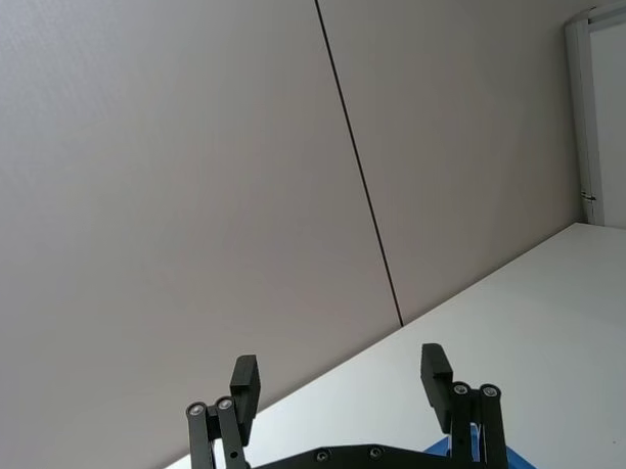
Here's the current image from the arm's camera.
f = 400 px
What is the distance between the camera and pixel (x=560, y=63)? Roughly is fine. Spell it out.
Answer: Sixty-five centimetres
closer one? pixel (x=412, y=212) / pixel (x=267, y=454)
Answer: Pixel (x=267, y=454)
Pixel (x=99, y=429) and pixel (x=501, y=120): how much farther off is the second one? Roughly is fine. Spell it out.
Answer: Eighteen centimetres
Which is farther out, pixel (x=345, y=148) or pixel (x=154, y=265)?
Answer: Pixel (x=345, y=148)
